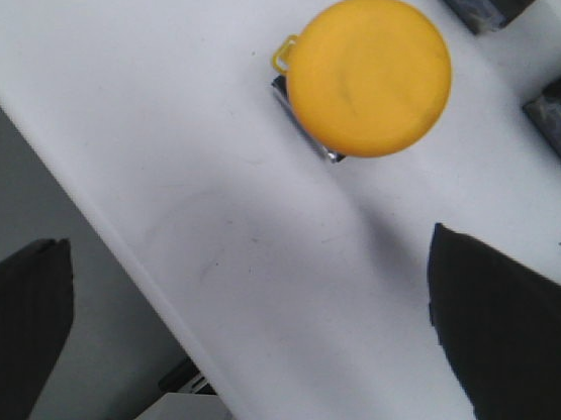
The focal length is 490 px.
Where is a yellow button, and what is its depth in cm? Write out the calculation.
Location: (368, 74)
Endpoints: (311, 134), (427, 18)
Size in the image = √((427 − 311)² + (134 − 18)²) = 164 px
Real size ≈ 3.8 cm
Distance from the camera = focal length × real size ÷ size in the image = 490 × 3.8 ÷ 164 = 11.4 cm
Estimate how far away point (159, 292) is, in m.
0.191
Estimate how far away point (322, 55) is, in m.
0.115
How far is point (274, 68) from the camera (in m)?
0.189
